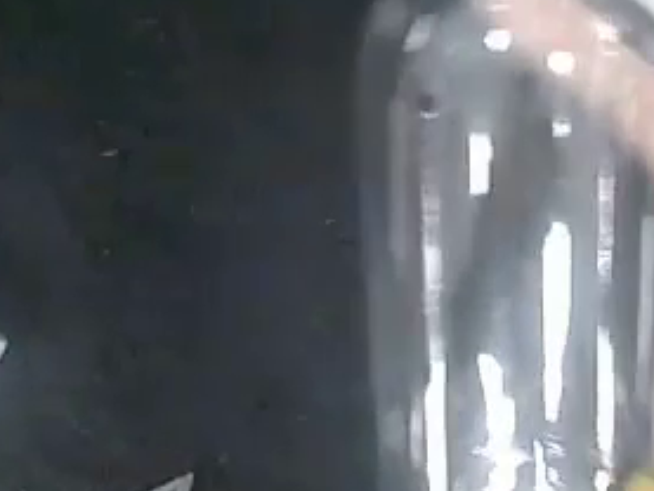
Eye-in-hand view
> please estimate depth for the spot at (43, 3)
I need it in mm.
About 165 mm.
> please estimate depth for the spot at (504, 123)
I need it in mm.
About 131 mm.
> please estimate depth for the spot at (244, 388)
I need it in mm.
About 179 mm.
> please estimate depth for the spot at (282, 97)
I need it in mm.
About 168 mm.
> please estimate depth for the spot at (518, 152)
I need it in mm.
About 131 mm.
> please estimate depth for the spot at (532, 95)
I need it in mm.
About 130 mm.
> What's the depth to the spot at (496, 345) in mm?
About 135 mm.
